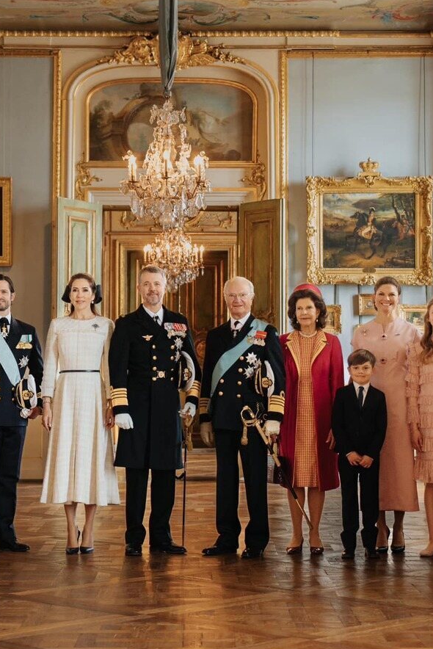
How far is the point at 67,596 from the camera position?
5.42m

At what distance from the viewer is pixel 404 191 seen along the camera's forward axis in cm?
1328

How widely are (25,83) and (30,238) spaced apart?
1.82 meters

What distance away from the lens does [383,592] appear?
18.1 feet

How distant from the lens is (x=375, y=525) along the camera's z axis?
6.72 meters

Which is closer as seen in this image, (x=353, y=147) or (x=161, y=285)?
(x=161, y=285)

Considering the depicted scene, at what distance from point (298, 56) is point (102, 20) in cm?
232

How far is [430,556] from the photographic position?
263 inches

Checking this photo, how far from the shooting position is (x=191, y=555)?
6.69m

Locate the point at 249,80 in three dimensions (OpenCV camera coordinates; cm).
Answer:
(39, -288, 1358)

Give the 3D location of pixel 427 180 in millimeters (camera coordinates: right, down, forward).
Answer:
(2409, -1647, 13219)

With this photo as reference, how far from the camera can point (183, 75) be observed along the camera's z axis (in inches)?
535

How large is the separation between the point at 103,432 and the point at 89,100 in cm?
759

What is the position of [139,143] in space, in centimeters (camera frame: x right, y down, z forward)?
(-91, -214, 1364)

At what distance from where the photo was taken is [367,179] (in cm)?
1326

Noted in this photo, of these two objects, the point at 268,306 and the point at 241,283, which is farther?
the point at 268,306

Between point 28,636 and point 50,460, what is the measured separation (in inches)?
86.2

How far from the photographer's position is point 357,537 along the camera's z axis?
769 cm

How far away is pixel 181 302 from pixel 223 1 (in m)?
4.21

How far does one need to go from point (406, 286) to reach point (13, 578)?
27.2 feet

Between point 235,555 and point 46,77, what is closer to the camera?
point 235,555
